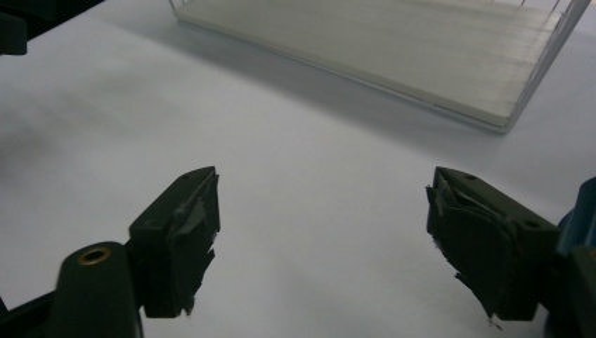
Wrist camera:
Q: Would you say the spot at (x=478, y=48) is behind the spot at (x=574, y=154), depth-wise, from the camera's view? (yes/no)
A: yes
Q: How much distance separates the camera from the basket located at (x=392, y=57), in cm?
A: 27cm
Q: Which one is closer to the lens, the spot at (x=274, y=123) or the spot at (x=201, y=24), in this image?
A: the spot at (x=274, y=123)
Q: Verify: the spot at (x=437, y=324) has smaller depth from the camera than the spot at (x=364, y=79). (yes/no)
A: yes
